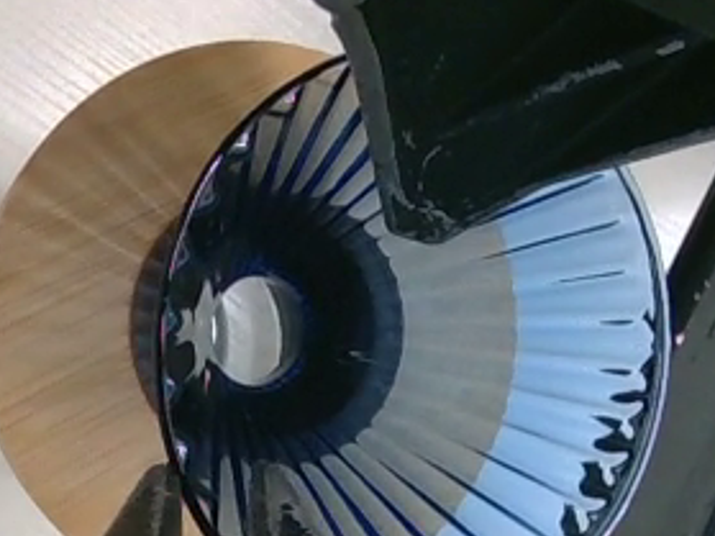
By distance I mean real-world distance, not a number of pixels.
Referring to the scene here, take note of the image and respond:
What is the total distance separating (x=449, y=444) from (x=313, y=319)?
0.132 feet

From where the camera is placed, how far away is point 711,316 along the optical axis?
17.81 inches

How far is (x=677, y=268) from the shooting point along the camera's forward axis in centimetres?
45.3

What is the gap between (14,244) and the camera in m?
0.188

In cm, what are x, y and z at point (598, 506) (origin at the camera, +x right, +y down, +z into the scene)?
(4.1, 4.1, 17.6)

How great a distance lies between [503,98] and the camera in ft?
0.506

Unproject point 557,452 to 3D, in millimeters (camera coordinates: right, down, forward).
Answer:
(36, 34, 186)

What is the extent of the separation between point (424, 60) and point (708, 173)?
0.345m

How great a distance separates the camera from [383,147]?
16.5cm

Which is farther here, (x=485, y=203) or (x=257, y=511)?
(x=485, y=203)

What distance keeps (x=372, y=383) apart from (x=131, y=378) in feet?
0.165

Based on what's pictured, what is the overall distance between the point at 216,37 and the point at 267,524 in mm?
271

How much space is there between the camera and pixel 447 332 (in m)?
0.207

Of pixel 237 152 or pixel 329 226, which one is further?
pixel 329 226

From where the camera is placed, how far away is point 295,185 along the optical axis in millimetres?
182

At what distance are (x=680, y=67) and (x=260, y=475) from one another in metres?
0.080

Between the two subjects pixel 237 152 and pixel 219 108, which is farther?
pixel 219 108

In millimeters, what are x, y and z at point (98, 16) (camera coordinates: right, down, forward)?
(-88, -85, 339)

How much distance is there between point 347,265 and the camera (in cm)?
21.0

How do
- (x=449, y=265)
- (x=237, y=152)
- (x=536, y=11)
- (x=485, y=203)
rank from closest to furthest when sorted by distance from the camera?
1. (x=536, y=11)
2. (x=237, y=152)
3. (x=485, y=203)
4. (x=449, y=265)

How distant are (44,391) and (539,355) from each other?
0.096m

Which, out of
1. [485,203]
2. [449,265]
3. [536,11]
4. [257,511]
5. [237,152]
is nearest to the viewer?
[257,511]

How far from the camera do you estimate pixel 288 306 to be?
8.39 inches
